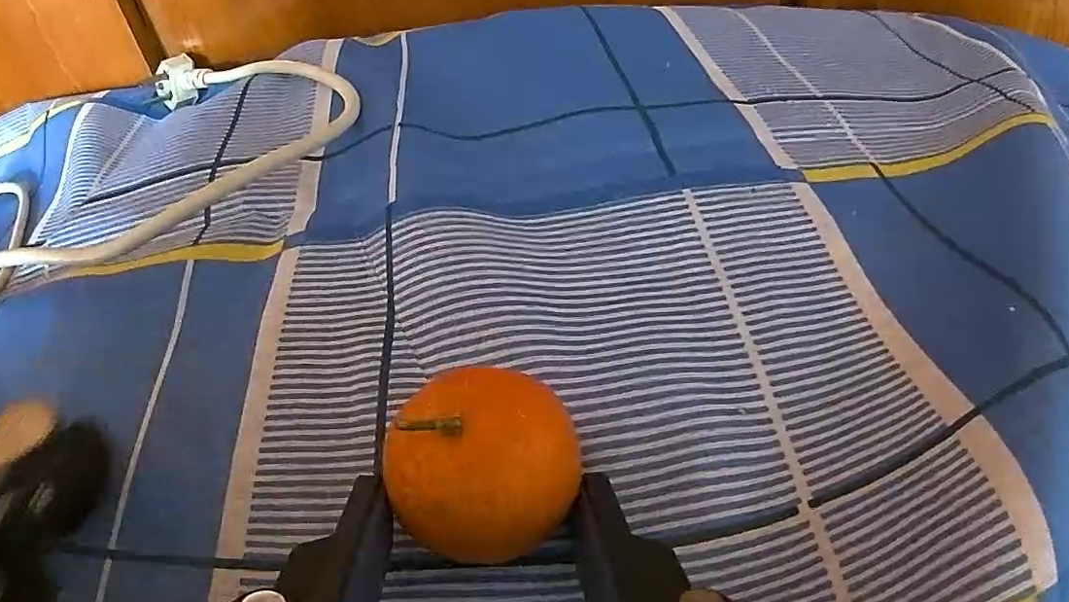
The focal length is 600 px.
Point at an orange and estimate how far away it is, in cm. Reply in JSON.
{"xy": [484, 444], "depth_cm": 10.7}
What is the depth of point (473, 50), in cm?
25.5
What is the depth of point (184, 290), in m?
0.19
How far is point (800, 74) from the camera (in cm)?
21.6
